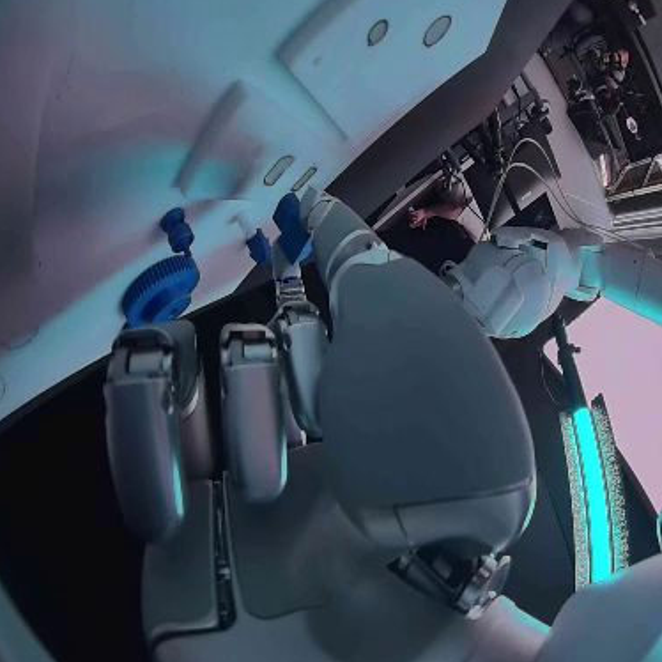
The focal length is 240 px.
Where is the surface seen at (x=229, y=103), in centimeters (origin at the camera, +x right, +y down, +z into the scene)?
(-4.2, -7.1, 7.3)

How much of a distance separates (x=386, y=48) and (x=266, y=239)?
6.55 inches

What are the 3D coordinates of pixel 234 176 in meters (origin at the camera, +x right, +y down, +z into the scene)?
(-0.052, -0.064, 0.110)

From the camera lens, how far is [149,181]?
3.06 inches

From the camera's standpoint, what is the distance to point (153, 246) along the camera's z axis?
11.6 cm

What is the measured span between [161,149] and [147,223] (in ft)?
0.14

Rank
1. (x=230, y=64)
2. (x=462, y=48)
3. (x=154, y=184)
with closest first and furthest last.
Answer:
(x=230, y=64), (x=154, y=184), (x=462, y=48)

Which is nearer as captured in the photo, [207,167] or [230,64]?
[230,64]

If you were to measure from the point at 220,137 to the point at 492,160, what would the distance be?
794mm

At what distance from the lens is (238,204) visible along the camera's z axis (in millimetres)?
150

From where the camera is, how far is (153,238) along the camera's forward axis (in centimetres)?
11.0

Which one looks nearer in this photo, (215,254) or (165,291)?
(165,291)

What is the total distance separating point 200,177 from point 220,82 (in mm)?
39

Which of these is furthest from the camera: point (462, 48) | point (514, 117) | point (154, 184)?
point (514, 117)

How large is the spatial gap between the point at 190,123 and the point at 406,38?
0.11 m

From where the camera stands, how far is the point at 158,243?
4.64 inches

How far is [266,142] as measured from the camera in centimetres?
10.4

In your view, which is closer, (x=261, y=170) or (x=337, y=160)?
(x=261, y=170)

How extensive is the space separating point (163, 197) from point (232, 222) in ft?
0.25

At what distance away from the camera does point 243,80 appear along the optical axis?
0.227 ft

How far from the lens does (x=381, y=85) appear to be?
116 millimetres

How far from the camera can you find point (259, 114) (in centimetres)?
8.4

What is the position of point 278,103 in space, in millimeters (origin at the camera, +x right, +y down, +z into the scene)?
(-25, -83, 89)
